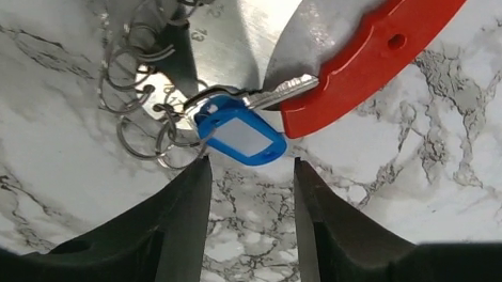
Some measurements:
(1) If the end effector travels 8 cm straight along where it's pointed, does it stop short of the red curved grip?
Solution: no
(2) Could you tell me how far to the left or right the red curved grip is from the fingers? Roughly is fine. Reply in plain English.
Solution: Roughly 5 cm to the right for the red curved grip.
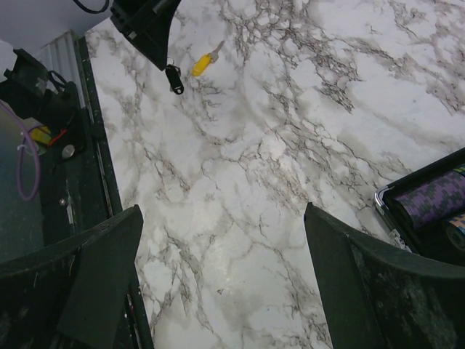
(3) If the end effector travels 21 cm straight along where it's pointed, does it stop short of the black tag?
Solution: yes
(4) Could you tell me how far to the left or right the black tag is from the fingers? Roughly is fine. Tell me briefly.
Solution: Roughly 9 cm to the left for the black tag.
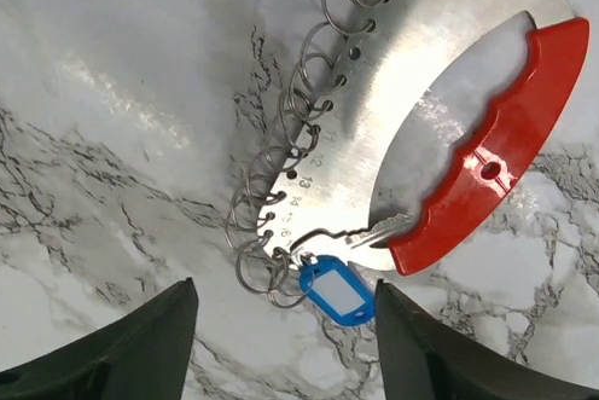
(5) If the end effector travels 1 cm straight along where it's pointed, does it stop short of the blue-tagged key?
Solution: yes
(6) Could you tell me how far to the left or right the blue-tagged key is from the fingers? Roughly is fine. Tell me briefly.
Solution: Roughly 2 cm to the right for the blue-tagged key.
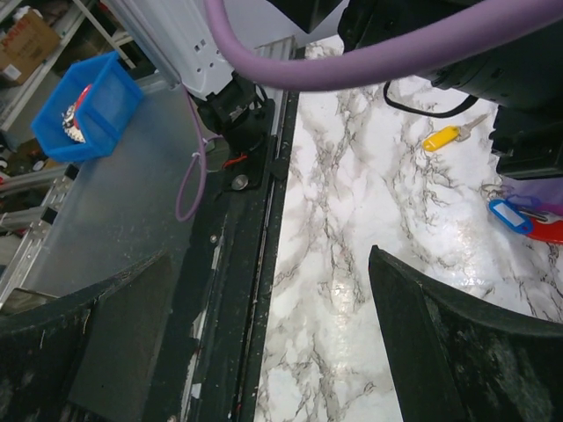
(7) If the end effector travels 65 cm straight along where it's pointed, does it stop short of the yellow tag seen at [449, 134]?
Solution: no
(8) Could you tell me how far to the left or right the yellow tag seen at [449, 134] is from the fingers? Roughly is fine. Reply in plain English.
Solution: Roughly 23 cm to the right for the yellow tag seen at [449, 134].
